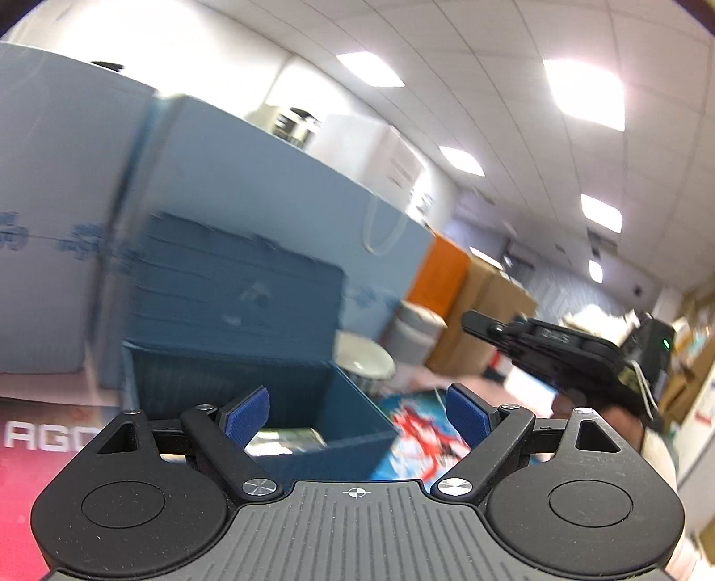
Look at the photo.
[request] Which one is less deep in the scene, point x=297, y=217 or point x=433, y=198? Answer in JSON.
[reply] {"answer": "point x=297, y=217"}
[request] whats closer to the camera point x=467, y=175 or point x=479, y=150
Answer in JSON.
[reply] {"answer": "point x=479, y=150"}
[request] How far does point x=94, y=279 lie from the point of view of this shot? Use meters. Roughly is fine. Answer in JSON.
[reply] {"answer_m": 0.2}
